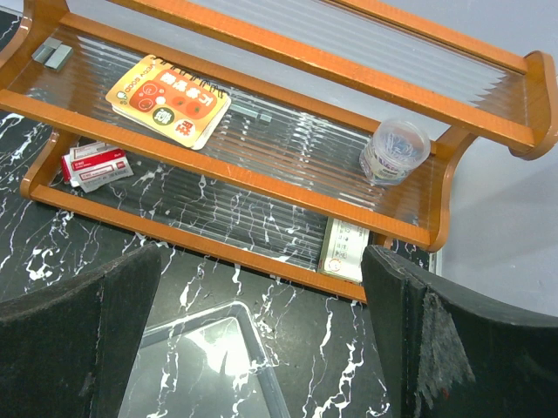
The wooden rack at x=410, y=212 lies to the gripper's right.
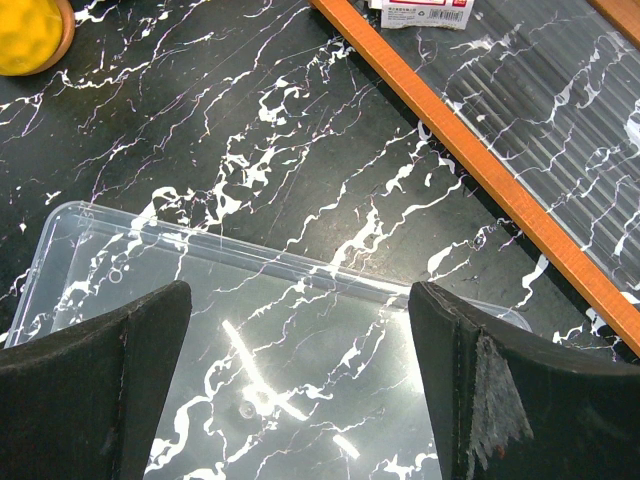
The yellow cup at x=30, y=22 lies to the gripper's left.
